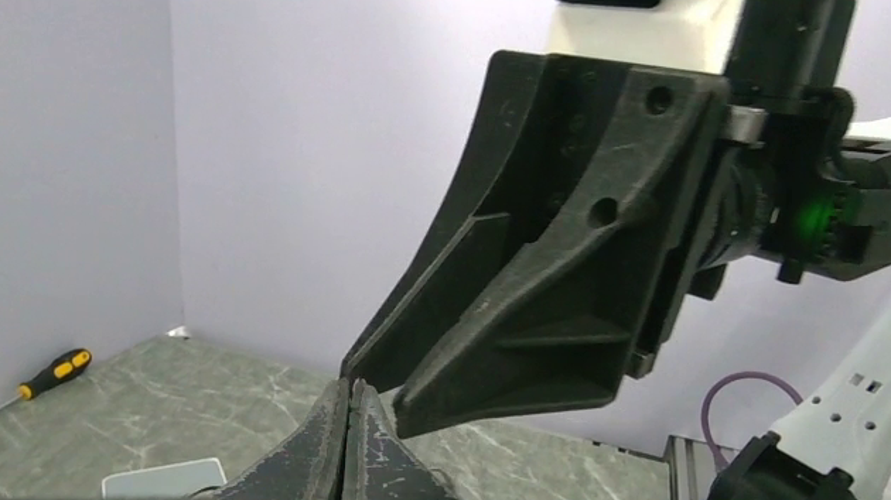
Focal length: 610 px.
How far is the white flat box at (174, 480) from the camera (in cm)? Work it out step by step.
True size ~ 10.7 cm
Edges: (103, 492), (224, 472)
Size in the image = sqrt((224 - 103)**2 + (492 - 472)**2) = 123 px
Distance = focal length * true size / size in the image = 610 * 10.7 / 123 = 53.1 cm
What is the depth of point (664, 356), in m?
0.702
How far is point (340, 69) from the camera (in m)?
0.740
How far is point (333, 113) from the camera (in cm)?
76.0
